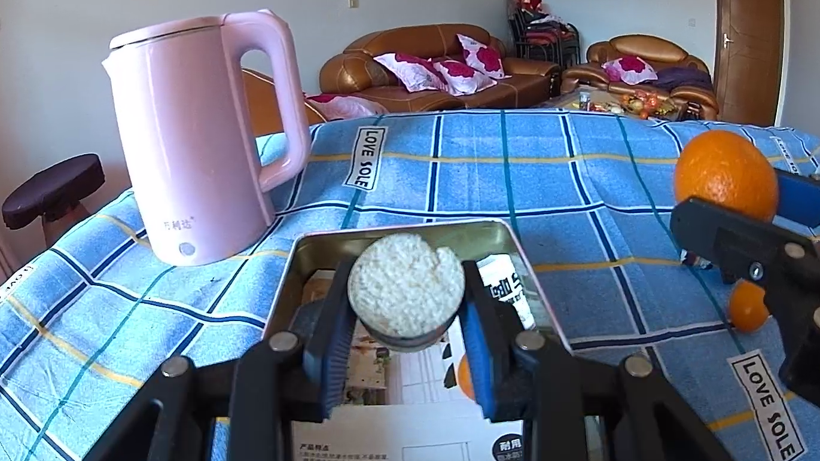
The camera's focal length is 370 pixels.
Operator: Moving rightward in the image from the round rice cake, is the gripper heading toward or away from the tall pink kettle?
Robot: away from
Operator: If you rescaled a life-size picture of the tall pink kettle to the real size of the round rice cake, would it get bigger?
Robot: no
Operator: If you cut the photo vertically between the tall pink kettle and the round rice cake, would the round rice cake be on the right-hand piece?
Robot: yes
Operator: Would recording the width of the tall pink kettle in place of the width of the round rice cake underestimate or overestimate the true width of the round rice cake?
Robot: overestimate
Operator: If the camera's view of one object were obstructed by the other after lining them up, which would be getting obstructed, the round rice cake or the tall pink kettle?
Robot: the tall pink kettle
